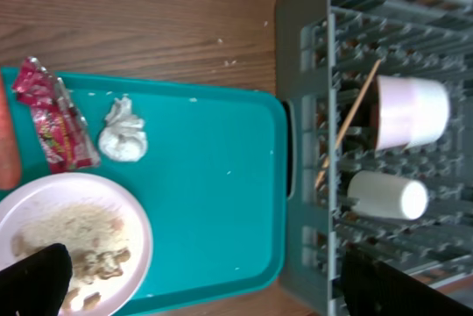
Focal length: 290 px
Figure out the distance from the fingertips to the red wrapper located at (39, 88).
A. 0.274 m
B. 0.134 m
A. 0.274 m
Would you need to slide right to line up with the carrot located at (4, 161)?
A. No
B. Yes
A. No
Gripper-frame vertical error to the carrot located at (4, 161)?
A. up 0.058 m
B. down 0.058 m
B. down 0.058 m
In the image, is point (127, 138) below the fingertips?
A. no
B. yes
A. no
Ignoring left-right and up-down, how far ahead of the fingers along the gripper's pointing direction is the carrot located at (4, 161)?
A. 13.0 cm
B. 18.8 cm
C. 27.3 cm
B. 18.8 cm
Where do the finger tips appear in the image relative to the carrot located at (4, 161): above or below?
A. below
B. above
A. below
